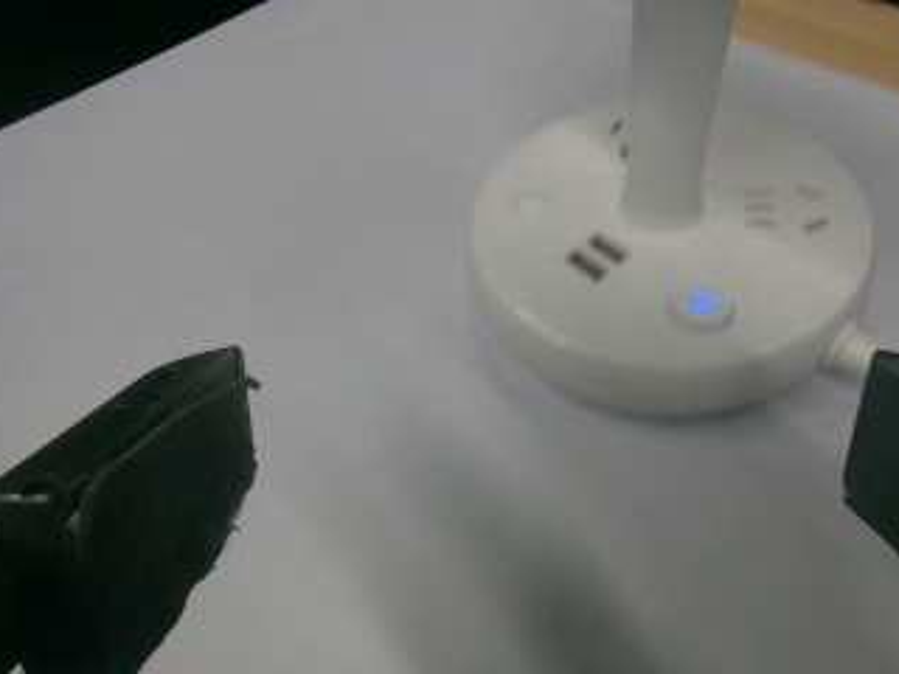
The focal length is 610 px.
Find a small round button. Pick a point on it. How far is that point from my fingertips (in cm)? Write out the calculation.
Where the fingertips would meet: at (533, 383), depth: about 11.2 cm
Small round button: at (698, 301), depth: about 15.8 cm
Ahead = object depth - fingertip depth = 15.8 - 11.2 = 4.6 cm
Right of the fingertips: about 4.7 cm
Down from the fingertips: about -1.8 cm
Straight-line distance = sqrt(ahead^2 + right^2 + down^2) = sqrt(4.6^2 + 4.7^2 + (-1.8)^2) = 6.8 cm
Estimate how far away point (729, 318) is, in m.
0.15
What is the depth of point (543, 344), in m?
0.16
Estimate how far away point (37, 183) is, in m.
0.29
